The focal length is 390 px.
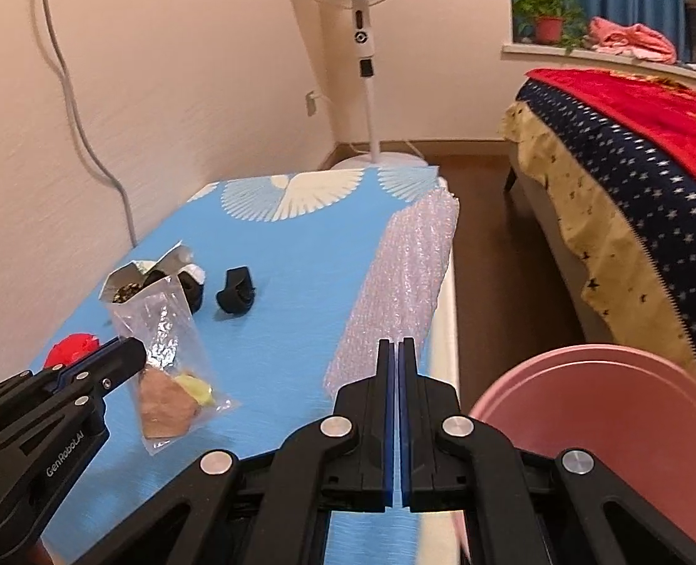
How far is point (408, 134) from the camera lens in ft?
5.068

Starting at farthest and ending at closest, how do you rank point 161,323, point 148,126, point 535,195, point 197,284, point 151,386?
1. point 535,195
2. point 148,126
3. point 197,284
4. point 161,323
5. point 151,386

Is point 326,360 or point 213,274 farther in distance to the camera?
point 213,274

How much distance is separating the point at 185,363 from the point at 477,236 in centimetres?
102.8

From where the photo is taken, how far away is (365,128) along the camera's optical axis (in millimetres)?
1561

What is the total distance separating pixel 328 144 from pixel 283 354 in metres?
1.352

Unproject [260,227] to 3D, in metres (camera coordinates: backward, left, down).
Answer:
(-0.554, 0.129, -0.079)

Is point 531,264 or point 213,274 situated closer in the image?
point 213,274

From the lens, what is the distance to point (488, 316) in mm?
842

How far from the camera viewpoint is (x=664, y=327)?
29.4cm

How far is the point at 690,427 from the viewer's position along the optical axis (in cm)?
22.0

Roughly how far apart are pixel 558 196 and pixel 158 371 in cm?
72.4

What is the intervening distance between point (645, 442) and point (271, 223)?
550 mm

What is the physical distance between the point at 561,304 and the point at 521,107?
0.570 metres

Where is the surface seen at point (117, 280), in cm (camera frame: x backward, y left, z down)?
(-38.7, 26.7, 0.2)

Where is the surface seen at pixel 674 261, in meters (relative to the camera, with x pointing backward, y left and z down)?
(-0.280, -0.321, -0.016)

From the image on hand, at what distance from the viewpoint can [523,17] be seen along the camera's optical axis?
4.240 ft

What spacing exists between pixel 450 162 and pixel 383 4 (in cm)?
73.1

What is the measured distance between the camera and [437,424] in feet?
0.272

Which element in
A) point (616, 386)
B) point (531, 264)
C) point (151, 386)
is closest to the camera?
point (151, 386)

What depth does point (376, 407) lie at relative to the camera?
0.092 m

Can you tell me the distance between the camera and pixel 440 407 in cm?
8.9

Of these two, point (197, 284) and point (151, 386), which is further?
point (197, 284)
